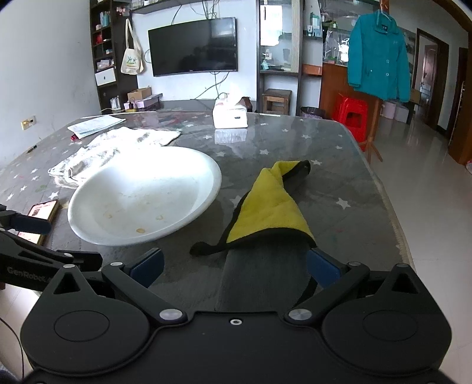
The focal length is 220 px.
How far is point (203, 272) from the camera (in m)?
0.224
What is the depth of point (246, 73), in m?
2.163
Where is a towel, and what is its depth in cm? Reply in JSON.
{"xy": [73, 171], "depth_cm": 39.4}
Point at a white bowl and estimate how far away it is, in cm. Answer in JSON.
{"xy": [144, 195], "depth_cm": 32.7}
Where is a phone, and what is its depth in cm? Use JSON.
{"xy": [46, 209], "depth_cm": 28.5}
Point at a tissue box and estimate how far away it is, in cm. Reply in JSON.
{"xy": [228, 115], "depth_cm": 53.9}
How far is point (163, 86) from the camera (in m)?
2.430
